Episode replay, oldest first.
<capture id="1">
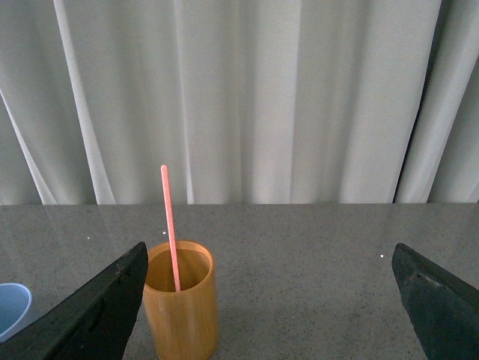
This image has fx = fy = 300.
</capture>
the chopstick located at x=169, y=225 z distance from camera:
0.343 m
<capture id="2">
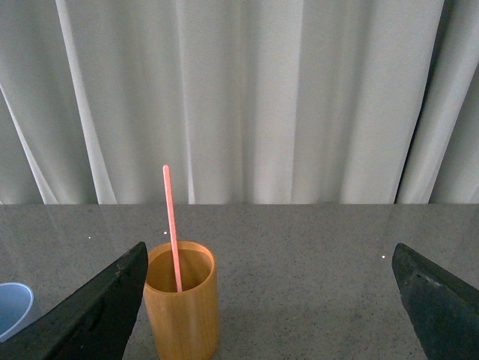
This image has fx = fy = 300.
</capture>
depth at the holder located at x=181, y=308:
0.293 m
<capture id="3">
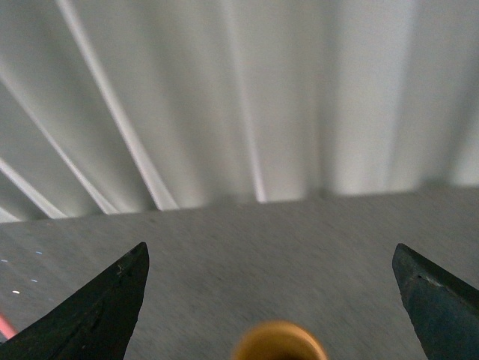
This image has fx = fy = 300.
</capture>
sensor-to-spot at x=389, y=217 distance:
0.477 m
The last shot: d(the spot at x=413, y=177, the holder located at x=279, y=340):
0.374 m
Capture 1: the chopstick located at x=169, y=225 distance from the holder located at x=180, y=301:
0.087 m
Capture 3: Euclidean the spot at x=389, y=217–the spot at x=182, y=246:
0.346 m
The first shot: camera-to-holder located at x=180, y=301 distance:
0.292 m
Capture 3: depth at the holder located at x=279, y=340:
0.274 m
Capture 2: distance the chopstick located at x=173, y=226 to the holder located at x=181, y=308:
0.090 m
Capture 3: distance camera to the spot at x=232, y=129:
0.487 m
